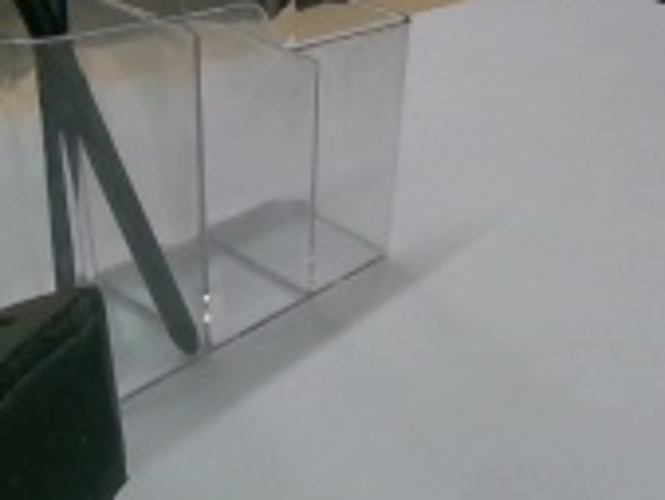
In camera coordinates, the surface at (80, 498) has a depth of 8.4 centimeters.
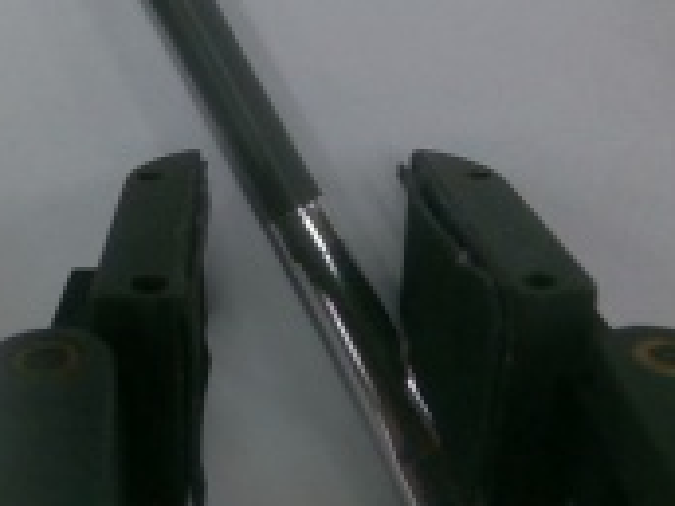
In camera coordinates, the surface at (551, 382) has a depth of 7.5 centimeters.
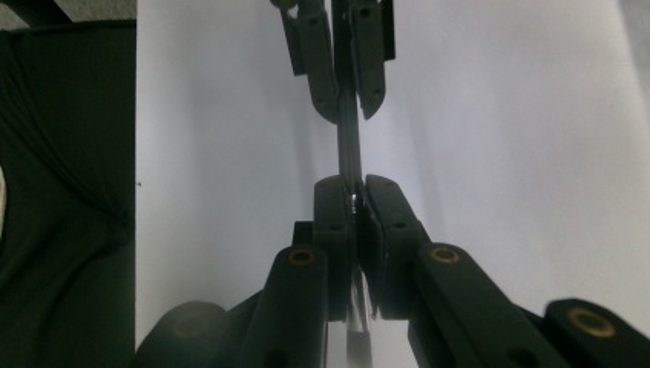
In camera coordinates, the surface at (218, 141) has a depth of 18.9 centimeters.
